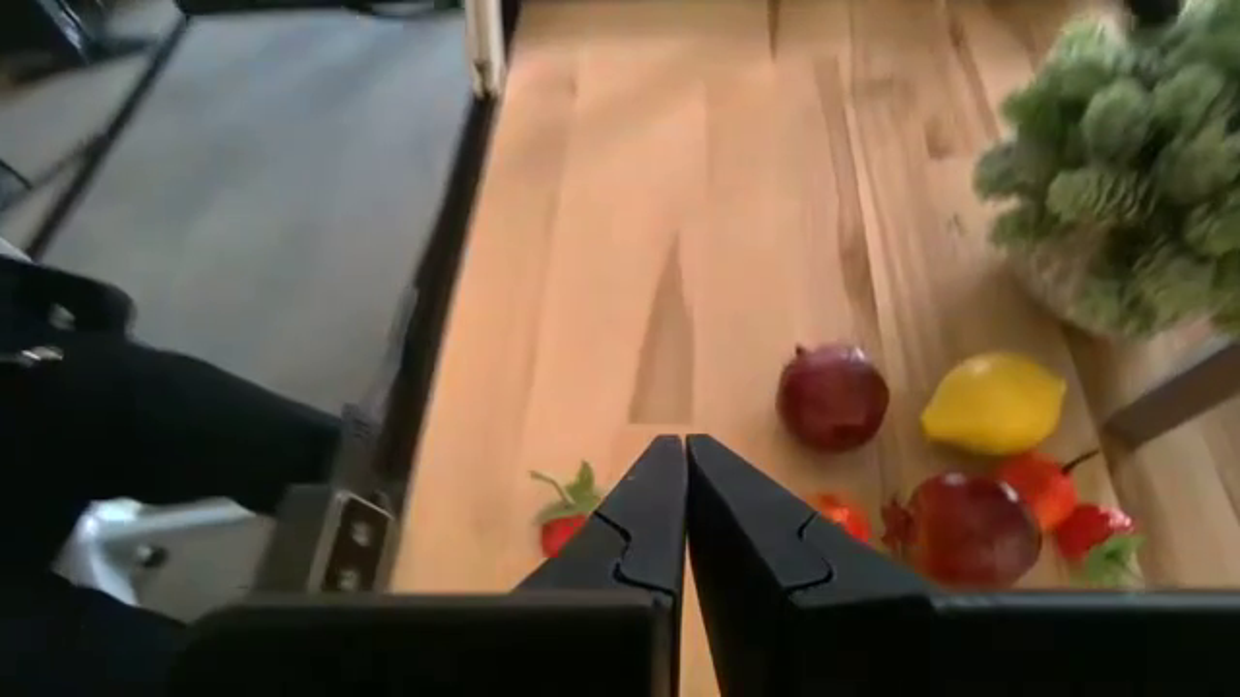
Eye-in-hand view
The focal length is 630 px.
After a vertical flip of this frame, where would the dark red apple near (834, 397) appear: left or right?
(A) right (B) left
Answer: A
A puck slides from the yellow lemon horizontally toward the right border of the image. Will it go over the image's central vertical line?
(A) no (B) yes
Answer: A
